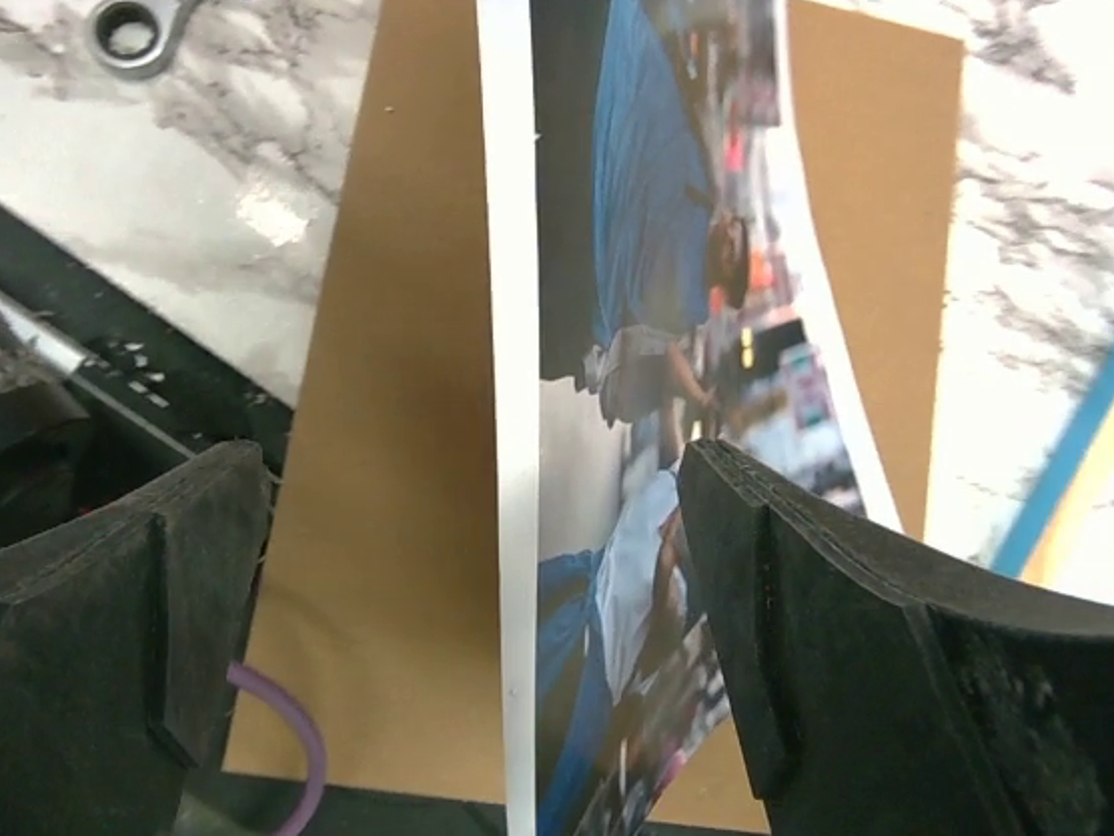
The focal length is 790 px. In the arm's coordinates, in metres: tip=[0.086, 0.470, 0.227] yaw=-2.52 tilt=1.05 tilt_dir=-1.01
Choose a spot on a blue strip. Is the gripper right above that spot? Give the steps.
Blue strip: at (1056, 476)
Going straight down, the gripper lands at: (441, 484)
Error right in the picture ≈ 0.304 m
Error up in the picture ≈ 0.001 m
Picture right, in the arm's axes = (cos(yaw), sin(yaw)) = (cos(-2.52), sin(-2.52)) = (-0.813, -0.582)
Picture up, in the arm's axes = (-sin(yaw), cos(yaw)) = (0.582, -0.813)
Move = error right · picture right + error up · picture up = 0.304 · (-0.813, -0.582) + 0.001 · (0.582, -0.813) = (-0.247, -0.178) m
Target = tip + move = (0.086, 0.470) + (-0.247, -0.178) = (-0.161, 0.292) m
Distance to move = √((-0.247)² + (-0.178)²) = 0.304 m
Lined up (within 0.02 m)? 0.304 ≥ 0.02, so no
